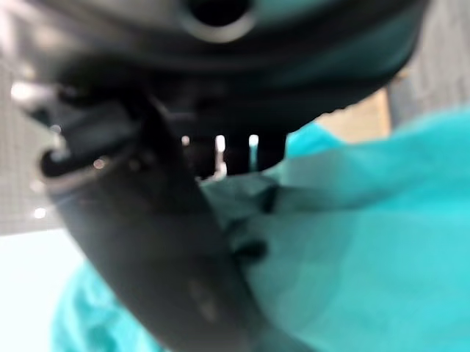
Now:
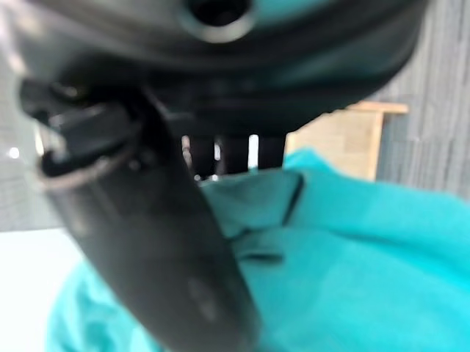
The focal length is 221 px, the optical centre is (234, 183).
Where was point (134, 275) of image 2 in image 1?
moved
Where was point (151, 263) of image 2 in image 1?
moved
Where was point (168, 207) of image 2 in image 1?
on the gripper
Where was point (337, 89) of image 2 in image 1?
on the gripper
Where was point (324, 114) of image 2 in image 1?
on the gripper
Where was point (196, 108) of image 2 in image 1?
on the gripper
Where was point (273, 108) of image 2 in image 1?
on the gripper
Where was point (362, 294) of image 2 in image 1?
out of view
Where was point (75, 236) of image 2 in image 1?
on the gripper
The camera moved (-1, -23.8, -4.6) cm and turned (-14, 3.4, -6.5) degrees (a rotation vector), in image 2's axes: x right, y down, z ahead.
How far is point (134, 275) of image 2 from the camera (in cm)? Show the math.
Match in image 1: it moved, so can't triangulate
Depth by eye ≈ 5.9 cm
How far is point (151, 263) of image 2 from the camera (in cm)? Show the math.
Match in image 1: it moved, so can't triangulate
Depth by eye ≈ 5.8 cm
